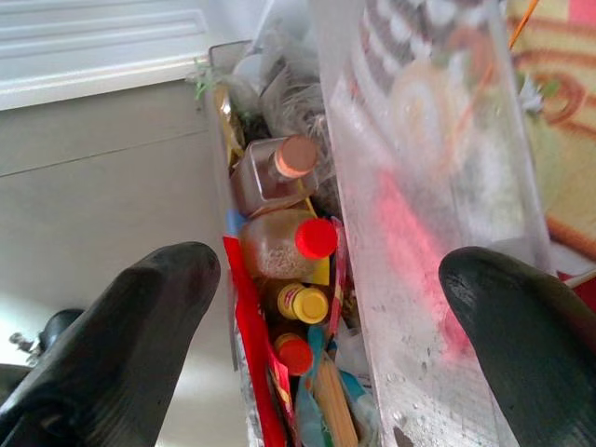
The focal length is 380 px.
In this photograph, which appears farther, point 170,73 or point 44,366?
point 170,73

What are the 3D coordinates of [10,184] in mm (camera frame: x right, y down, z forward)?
(-440, -54, 572)

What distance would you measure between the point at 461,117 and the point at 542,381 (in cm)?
7.0

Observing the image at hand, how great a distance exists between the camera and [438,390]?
5.08 inches

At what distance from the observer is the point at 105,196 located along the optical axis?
0.615 m

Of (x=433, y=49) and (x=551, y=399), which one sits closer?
(x=551, y=399)

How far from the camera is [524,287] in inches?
2.84

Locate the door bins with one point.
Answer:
[279, 270]

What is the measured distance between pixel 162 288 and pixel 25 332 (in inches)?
25.36

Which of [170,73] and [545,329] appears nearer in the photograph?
[545,329]

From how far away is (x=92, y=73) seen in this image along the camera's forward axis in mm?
555

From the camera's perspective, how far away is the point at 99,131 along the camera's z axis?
62.1cm

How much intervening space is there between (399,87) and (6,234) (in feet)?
2.114

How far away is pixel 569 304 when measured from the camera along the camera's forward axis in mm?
67

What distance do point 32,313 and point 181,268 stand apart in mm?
630

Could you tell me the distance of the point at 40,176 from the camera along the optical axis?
0.586 metres

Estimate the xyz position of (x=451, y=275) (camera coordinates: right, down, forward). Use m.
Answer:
(0.039, 0.014, 0.094)

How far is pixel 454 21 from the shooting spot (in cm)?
10.7
